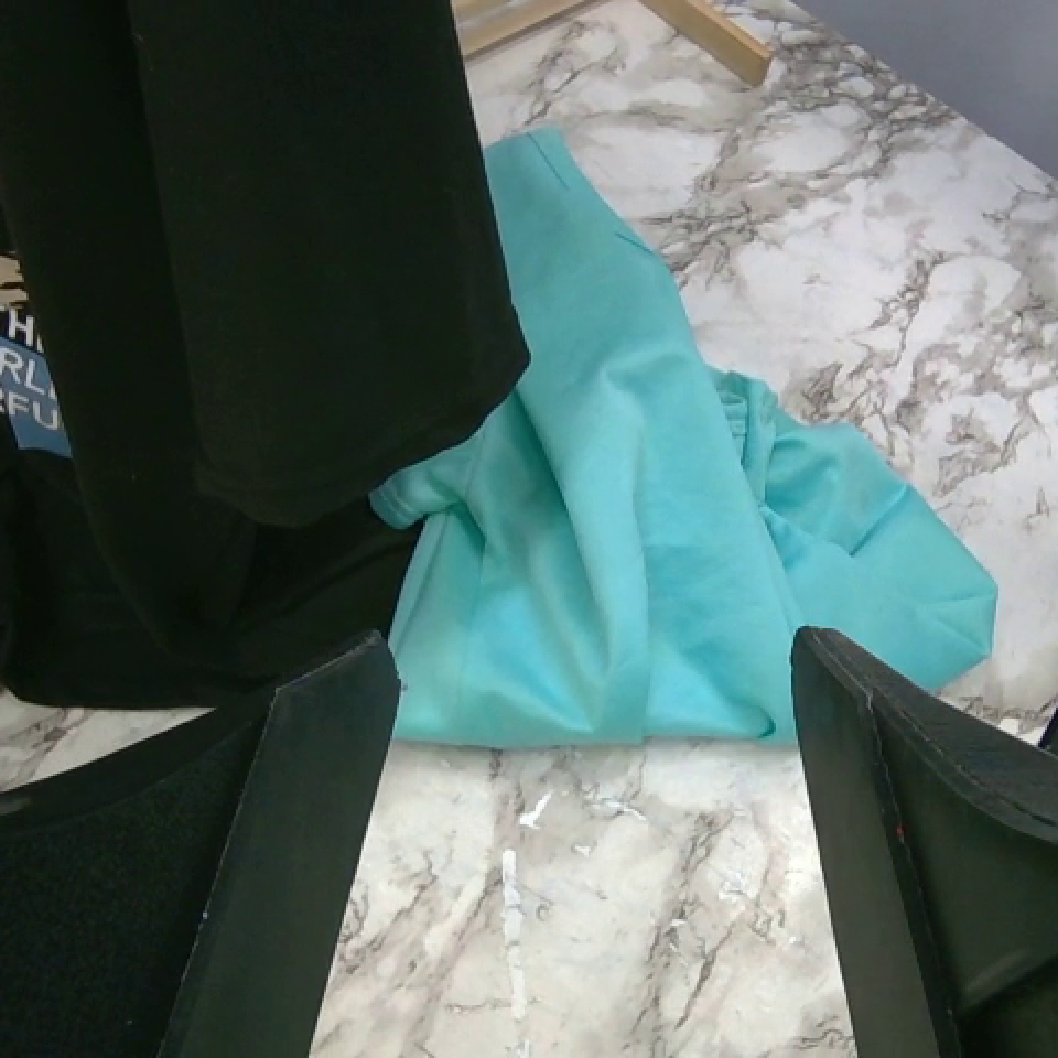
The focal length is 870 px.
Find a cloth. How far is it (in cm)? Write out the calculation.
Pixel: (638, 530)
Edges: (405, 736), (757, 381)
Size in the image = √((757 - 405)² + (736 - 381)²) = 500 px
Real size ≈ 22.5 cm
Distance from the camera = focal length × real size / size in the image = 870 × 22.5 / 500 = 39.1 cm
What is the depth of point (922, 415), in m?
0.53
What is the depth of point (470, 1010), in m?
0.34
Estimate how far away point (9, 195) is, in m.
0.20
